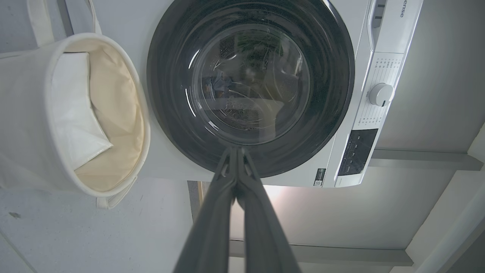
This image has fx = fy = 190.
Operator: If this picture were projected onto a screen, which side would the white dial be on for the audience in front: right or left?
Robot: right
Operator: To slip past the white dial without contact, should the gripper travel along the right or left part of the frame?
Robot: left
